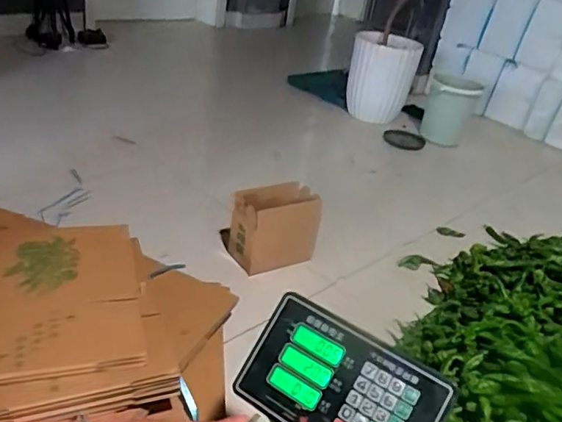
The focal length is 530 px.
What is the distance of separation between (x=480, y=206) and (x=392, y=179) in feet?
1.169

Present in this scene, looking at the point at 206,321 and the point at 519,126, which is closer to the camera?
the point at 206,321

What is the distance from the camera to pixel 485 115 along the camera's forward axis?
8.780 ft

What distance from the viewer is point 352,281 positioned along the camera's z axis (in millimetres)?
1352

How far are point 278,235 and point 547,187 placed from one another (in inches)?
52.34

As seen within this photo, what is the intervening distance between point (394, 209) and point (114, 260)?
1178 mm

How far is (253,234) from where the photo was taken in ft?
4.182

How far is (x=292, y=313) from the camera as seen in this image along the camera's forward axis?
0.683 meters

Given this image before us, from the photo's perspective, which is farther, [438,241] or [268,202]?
[438,241]

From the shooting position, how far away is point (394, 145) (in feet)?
7.362

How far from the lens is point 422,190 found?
80.01 inches

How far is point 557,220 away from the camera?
2084mm

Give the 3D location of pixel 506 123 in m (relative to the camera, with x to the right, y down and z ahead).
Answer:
(1.107, -0.430, 2.621)

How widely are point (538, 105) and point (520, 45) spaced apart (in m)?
0.302

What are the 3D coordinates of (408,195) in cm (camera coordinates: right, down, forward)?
(47.9, -5.8, 199.1)

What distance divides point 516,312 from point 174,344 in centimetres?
70.3

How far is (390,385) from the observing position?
2.048ft

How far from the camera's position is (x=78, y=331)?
86.8 cm

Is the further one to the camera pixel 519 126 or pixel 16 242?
pixel 519 126

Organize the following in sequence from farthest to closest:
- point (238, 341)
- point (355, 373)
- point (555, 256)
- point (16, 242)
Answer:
point (555, 256)
point (238, 341)
point (16, 242)
point (355, 373)

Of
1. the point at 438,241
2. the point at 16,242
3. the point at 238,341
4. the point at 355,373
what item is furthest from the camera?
the point at 438,241

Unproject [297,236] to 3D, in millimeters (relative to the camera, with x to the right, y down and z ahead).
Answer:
(44, 66, 1376)

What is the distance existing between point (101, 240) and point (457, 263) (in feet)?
3.066
